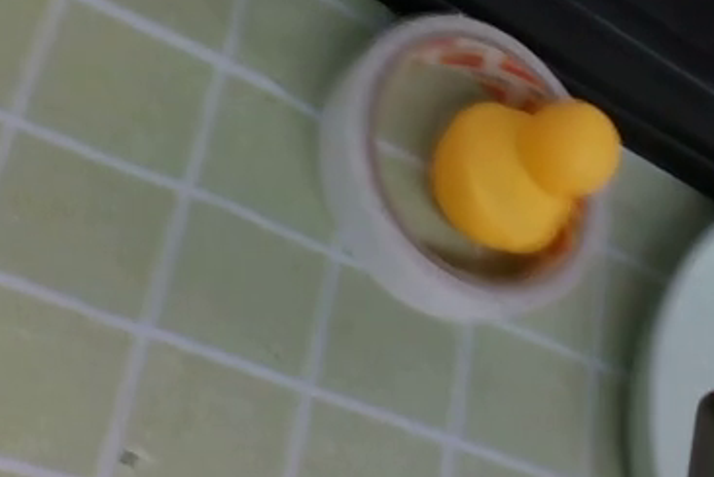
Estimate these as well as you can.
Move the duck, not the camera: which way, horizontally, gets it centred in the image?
left
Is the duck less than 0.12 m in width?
yes
